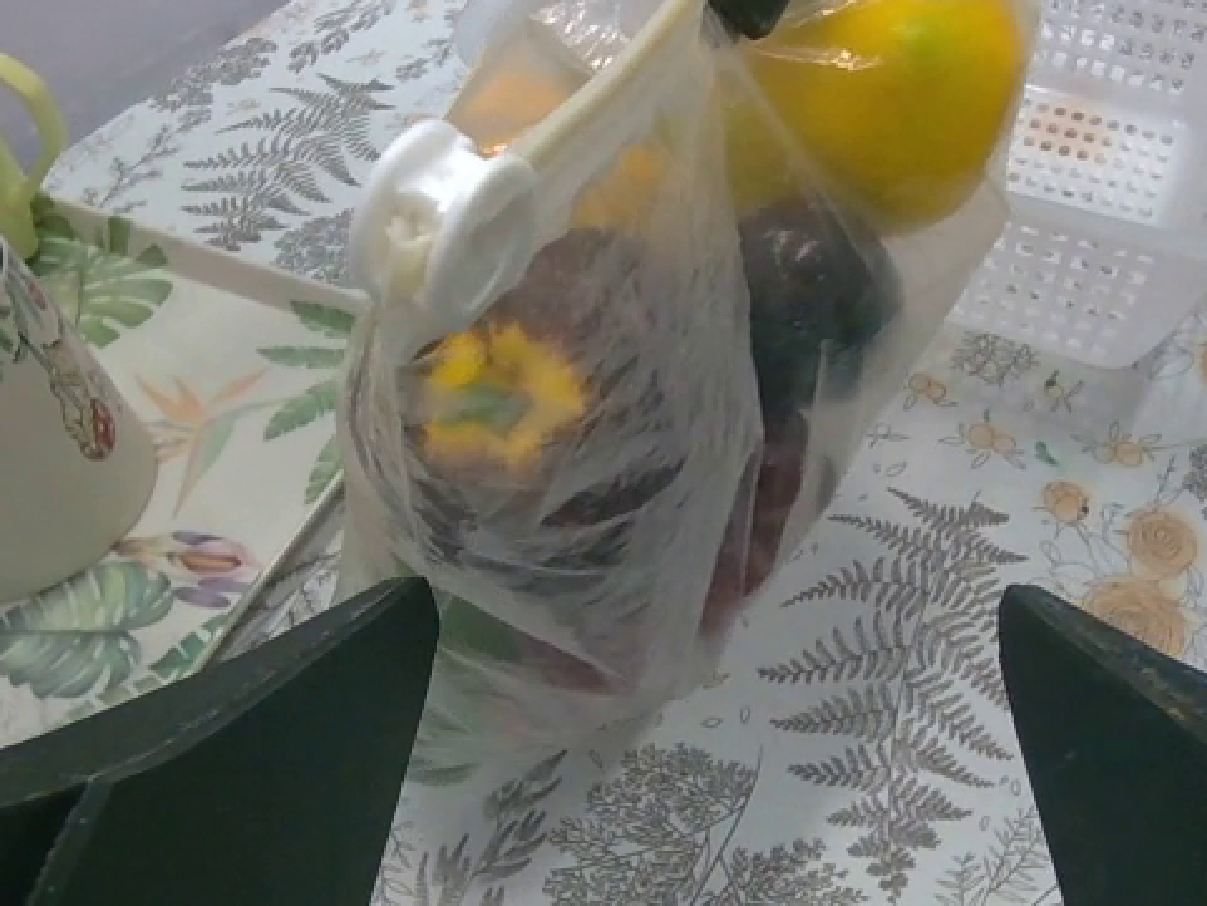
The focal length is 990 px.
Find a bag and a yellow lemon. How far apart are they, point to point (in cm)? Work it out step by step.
Bag: pixel (673, 247), depth ~ 16.0 cm
Yellow lemon: pixel (897, 84), depth ~ 19.5 cm
Offset across the image ~ 6.0 cm
Depth offset = 19.5 - 16.0 = 3.5 cm
Distance = sqrt(offset across the image**2 + depth offset**2) = sqrt(6.0**2 + 3.5**2) = 6.9 cm
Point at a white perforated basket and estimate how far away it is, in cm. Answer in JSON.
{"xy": [1190, 114], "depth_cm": 52.2}
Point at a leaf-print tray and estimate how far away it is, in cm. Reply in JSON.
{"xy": [222, 347], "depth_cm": 44.2}
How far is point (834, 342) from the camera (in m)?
0.210
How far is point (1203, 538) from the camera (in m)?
0.386
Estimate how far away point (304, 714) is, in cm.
10.5
